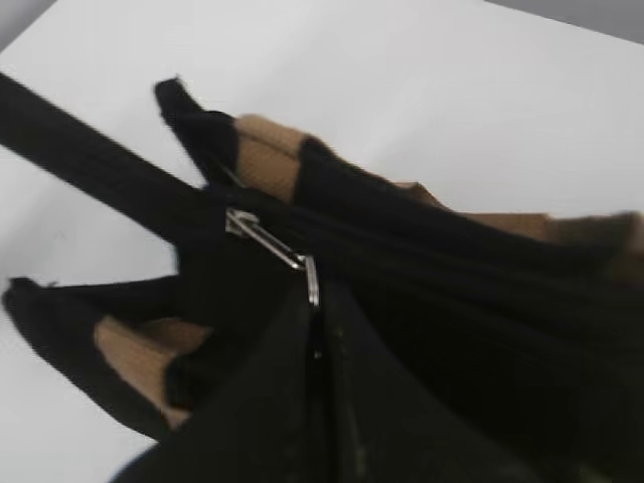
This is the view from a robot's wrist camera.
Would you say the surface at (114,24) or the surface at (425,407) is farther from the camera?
The surface at (114,24)
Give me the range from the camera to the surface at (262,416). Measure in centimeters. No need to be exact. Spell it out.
Seven centimetres
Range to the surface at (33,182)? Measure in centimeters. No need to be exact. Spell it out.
Forty-six centimetres
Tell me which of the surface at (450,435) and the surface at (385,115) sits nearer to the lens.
The surface at (450,435)
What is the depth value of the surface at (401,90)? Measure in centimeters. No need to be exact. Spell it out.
Thirty-nine centimetres
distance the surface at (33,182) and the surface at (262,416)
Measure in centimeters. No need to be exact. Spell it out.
Forty-seven centimetres
